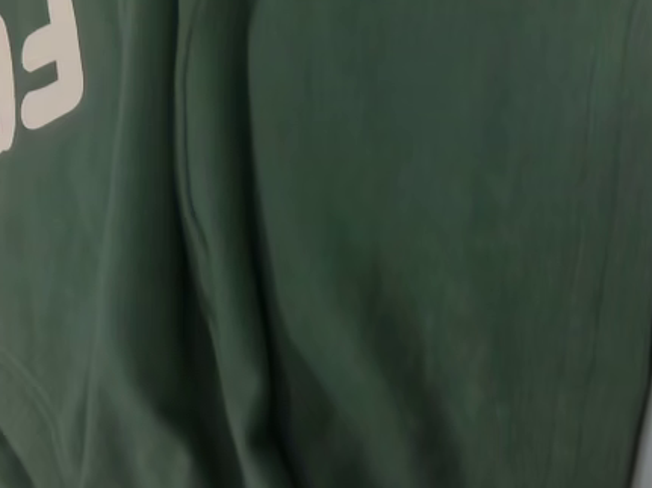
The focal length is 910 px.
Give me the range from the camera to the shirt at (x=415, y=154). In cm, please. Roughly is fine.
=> about 21 centimetres
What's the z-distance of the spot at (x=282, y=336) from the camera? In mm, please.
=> about 235 millimetres
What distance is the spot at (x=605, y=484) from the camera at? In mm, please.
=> about 193 millimetres
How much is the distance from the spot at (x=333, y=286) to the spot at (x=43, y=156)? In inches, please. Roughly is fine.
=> about 5 inches
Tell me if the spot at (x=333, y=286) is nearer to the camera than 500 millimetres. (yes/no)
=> yes
